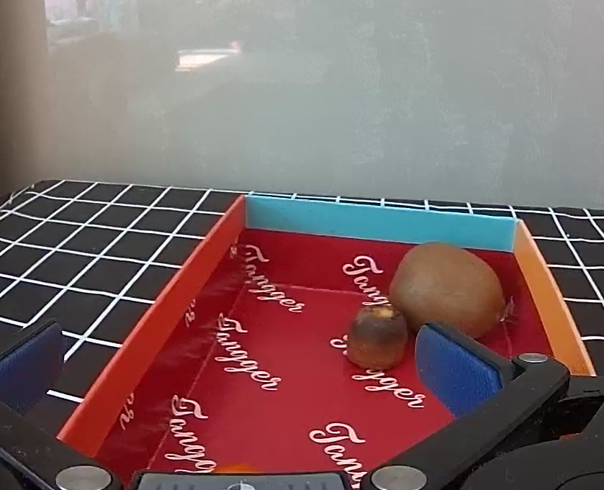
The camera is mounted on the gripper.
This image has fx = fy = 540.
* **depth of the point at (432, 36):** 46.0cm
* **depth reading for the brown kiwi at (448, 288):** 26.9cm
* **distance camera to the small dark brown fruit at (377, 335):** 26.0cm
* **camera range to the point at (297, 225):** 32.3cm
